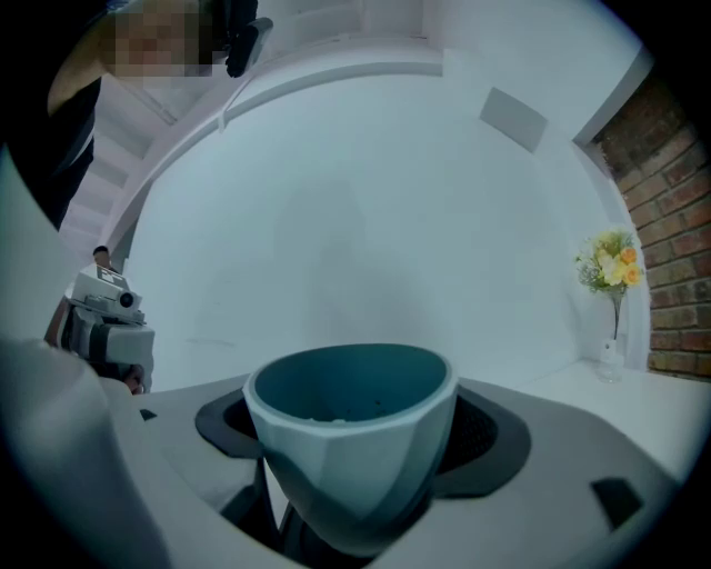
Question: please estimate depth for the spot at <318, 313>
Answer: ~35.1 cm.

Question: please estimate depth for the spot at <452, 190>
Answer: ~34.1 cm.

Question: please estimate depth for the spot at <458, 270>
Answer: ~32.1 cm.

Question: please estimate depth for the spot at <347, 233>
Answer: ~36.2 cm.

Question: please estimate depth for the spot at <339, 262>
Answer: ~35.7 cm.

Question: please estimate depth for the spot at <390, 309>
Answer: ~33.1 cm.

